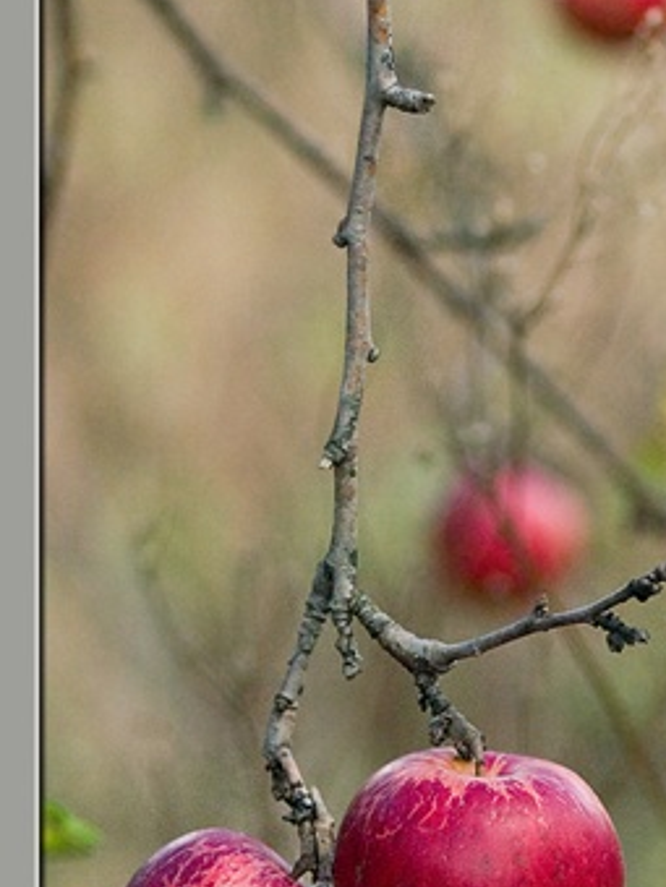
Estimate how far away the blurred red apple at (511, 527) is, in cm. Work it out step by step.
Edges: (434, 535), (588, 535)
True span ≈ 4.8 cm
Apparent span = 588 − 434 = 154 px
Focal length ≈ 8870 px
Distance = focal length × true span ÷ apparent span = 8870 × 4.8 ÷ 154 = 276.5 cm
